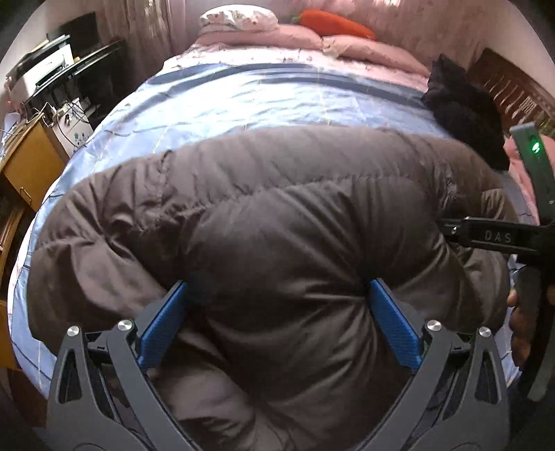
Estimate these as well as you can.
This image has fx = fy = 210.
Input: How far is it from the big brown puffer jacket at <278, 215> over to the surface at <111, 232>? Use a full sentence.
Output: The big brown puffer jacket at <278, 215> and the surface at <111, 232> sit about 0.114 m from each other.
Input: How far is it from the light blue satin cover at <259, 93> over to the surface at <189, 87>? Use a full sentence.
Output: The light blue satin cover at <259, 93> and the surface at <189, 87> sit about 0.205 m from each other.
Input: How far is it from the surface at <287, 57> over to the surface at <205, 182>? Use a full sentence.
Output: The surface at <287, 57> and the surface at <205, 182> sit about 0.818 m from each other.
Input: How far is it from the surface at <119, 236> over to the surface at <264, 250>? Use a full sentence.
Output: The surface at <119, 236> and the surface at <264, 250> sit about 0.099 m from each other.
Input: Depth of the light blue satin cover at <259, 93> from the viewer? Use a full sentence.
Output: In this image, the depth of the light blue satin cover at <259, 93> is roughly 0.431 m.
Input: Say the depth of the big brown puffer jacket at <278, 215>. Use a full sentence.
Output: Along the camera's viewing axis, the big brown puffer jacket at <278, 215> is 0.109 m out.
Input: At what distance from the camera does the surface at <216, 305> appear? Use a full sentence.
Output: The surface at <216, 305> appears at a camera distance of 0.103 m.
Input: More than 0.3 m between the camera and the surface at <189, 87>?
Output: yes
